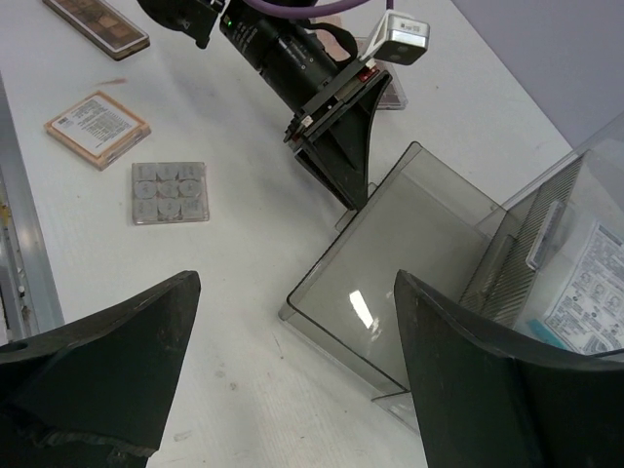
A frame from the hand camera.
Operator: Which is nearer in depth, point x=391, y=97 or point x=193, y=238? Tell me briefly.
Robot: Point x=193, y=238, by the look of it.
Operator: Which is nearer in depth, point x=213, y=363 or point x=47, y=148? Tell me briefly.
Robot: Point x=213, y=363, by the look of it.
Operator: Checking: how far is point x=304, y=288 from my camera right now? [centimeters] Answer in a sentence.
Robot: I'd say 37.5 centimeters.
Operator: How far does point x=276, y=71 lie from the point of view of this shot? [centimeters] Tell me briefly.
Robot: Depth: 32.8 centimeters.
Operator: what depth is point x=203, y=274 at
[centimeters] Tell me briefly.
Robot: Close to 35.7 centimeters.
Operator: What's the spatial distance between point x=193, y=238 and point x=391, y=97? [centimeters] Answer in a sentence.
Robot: It's about 33.4 centimeters.
